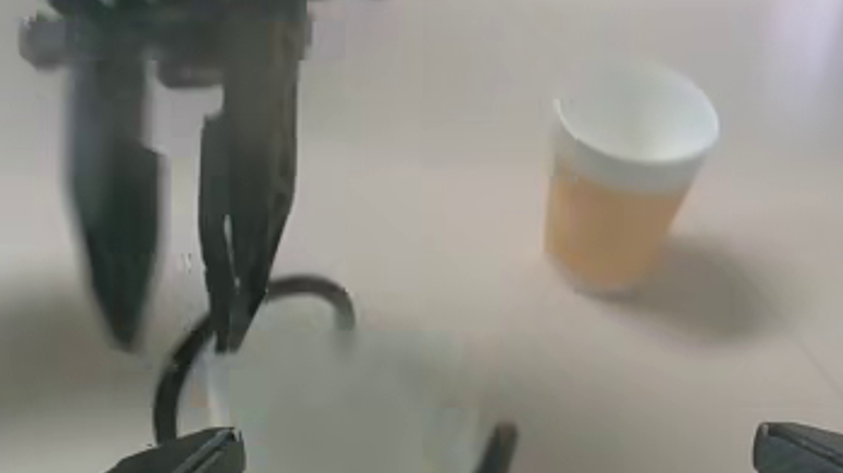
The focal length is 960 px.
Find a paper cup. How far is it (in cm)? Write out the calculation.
Position in the image: (634, 141)
Edges: (563, 273), (662, 66)
Size in the image = √((662 - 563)² + (273 - 66)²) = 229 px
True size ≈ 9.9 cm
Depth = focal length × true size / size in the image = 960 × 9.9 / 229 = 41.5 cm
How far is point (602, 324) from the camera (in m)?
0.42
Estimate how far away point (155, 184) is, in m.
0.23
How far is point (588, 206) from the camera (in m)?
0.41
